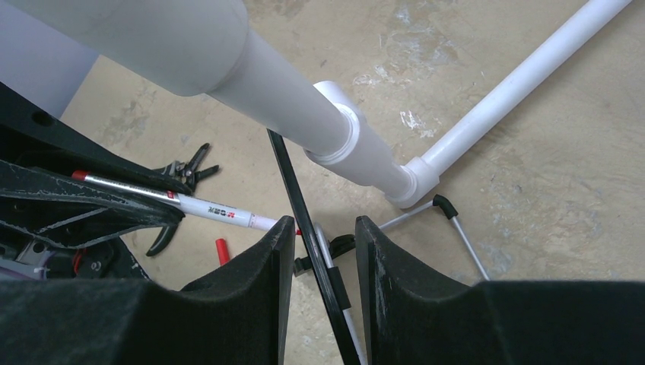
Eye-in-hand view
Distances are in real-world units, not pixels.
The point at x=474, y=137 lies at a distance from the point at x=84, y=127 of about 26 inches.
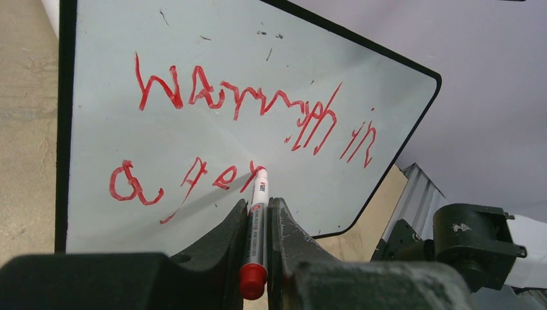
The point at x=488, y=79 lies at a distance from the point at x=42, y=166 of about 25 inches.
